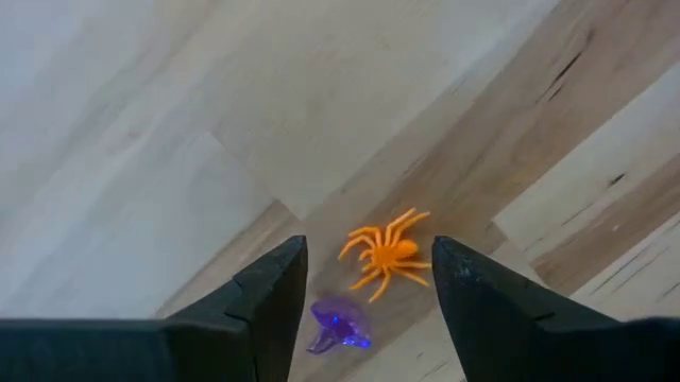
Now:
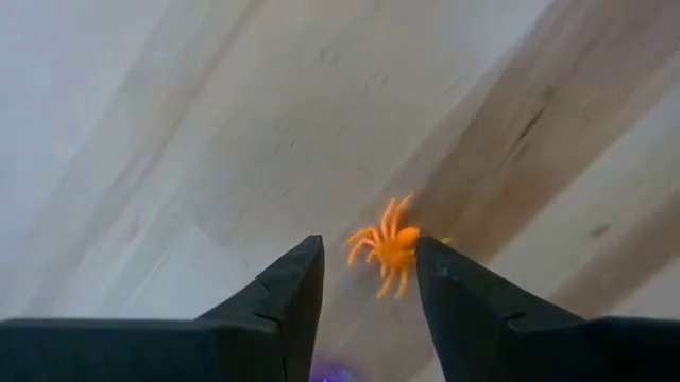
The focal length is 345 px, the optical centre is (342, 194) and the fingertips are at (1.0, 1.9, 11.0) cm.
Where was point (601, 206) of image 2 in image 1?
[620, 155]
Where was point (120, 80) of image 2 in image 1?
out of view
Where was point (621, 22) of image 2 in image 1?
out of view
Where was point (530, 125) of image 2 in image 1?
[567, 67]
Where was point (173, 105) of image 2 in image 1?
out of view
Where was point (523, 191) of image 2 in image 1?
[551, 134]
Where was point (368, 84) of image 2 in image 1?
out of view
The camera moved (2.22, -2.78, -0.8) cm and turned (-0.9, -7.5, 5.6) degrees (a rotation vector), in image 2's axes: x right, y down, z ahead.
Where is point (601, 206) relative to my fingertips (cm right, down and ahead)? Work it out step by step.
In image 1: (620, 155)
Lens distortion: small
Without the rotation = (620, 155) rotated by (0.9, 7.5, -5.6) degrees = (698, 111)
Parallax in x = 698 - 601 = 97 px
Pixels from centre = 698 - 342 = 356 px
Depth = (focal length * move right - pixels from centre * move ahead) / parallax = (345 * 2.22 - 356 * (-0.8)) / 97 = (765.9 - (-284.8)) / 97 = 1050.7 / 97 = 10.8 cm
Right of the camera = (x - centre x) * depth / focal length = (601 - 342) * 10.8 / 345 = 8.1 cm
Down from the camera = (y - centre y) * depth / focal length = (206 - 194) * 10.8 / 345 = 0.4 cm
From the fingertips = (right, down, depth) - fingertips = (8.1, 0.4, 10.8) - (1.0, 1.9, 11.0) = (7.1, -1.5, -0.2) cm
If I closed now, would that point be between the fingertips? no
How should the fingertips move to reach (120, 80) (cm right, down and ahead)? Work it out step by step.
In image 1: out of view, so can't triangulate
Depth ≈ 11.1 cm
Right of the camera = (x - centre x) * depth / focal length = (120 - 342) * 11.1 / 345 = -7.1 cm
Down from the camera = (y - centre y) * depth / focal length = (80 - 194) * 11.1 / 345 = -3.7 cm
From the fingertips = (right, down, depth) - fingertips = (-7.1, -3.7, 11.1) - (1.0, 1.9, 11.0) = (-8.1, -5.6, 0.1) cm
If I closed now, would that point be between the fingertips? no
